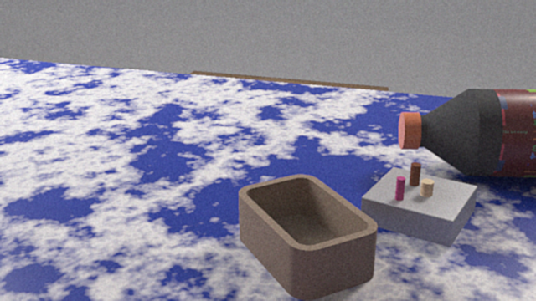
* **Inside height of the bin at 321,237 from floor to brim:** 3 cm
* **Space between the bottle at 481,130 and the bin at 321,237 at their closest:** 10 cm
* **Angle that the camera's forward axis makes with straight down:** 67°
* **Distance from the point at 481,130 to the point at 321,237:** 15 cm
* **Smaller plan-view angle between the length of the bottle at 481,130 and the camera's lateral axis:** 4°
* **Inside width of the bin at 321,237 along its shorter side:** 5 cm
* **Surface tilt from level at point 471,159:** 74°
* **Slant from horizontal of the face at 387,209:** 89°
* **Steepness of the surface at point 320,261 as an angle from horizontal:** 90°
